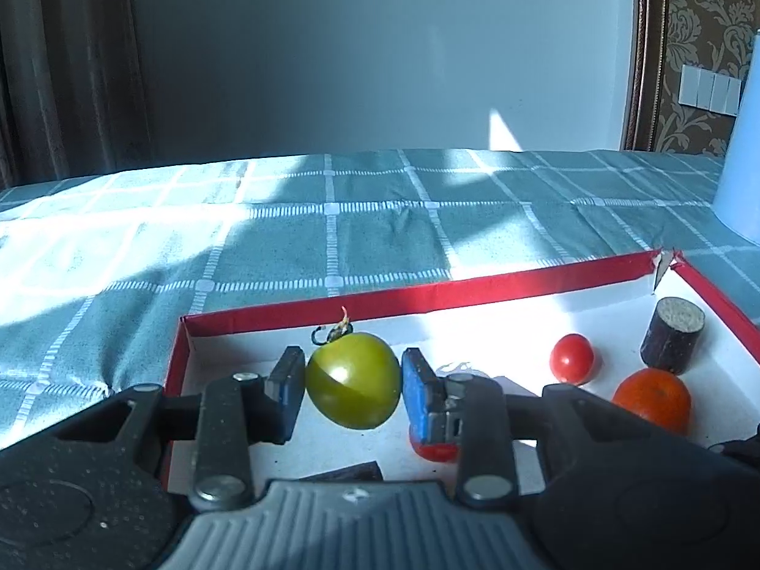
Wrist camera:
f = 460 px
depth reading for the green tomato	6in
